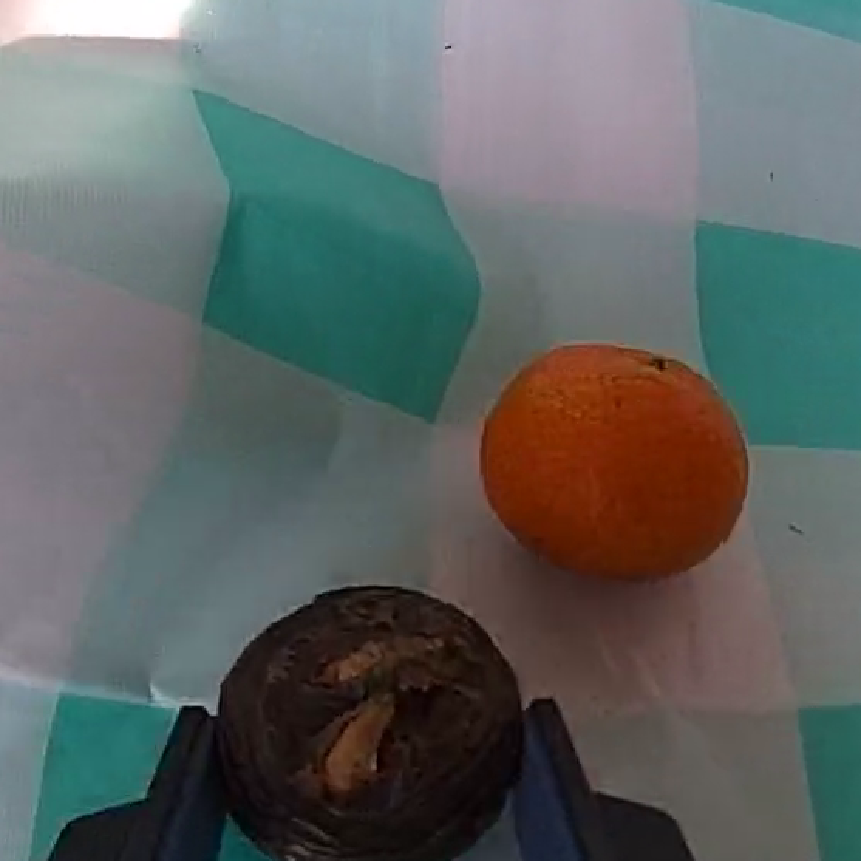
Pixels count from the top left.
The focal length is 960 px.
Is the small orange at (614, 462) broader than 20 mm?
A) Yes
B) No
A) Yes
Measured against the small orange at (614, 462), does the dark brown fruit at (371, 745) sit left or right in the frame?
A) right
B) left
B) left
in the photo, does the small orange at (614, 462) have to go down or up to get to the dark brown fruit at (371, 745)?
A) up
B) down
B) down
